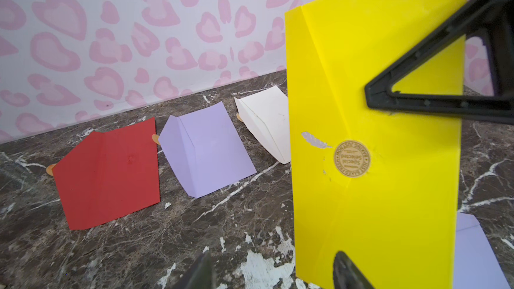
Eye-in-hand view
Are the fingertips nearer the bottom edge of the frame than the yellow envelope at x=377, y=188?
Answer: Yes.
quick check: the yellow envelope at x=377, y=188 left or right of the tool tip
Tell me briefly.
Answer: Right, as far as I can tell.
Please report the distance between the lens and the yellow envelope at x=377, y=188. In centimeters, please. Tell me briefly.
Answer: Looks like 13.7 cm.
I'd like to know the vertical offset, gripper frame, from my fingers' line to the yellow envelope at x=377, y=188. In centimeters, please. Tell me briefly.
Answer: Roughly 0.4 cm up.
